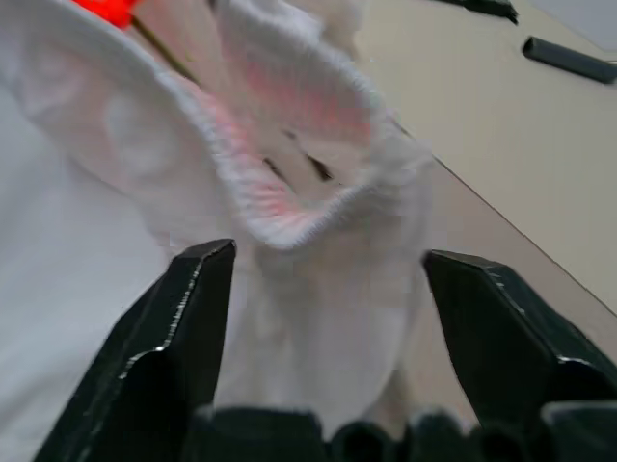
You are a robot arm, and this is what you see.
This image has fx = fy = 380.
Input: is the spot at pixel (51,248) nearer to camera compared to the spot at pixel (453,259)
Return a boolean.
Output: False
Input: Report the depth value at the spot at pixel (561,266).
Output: 0.27 m
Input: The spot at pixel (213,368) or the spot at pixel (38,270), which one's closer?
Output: The spot at pixel (213,368)
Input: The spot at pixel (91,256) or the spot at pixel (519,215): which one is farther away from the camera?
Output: The spot at pixel (519,215)
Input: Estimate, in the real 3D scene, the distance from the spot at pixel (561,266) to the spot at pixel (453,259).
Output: 0.23 m
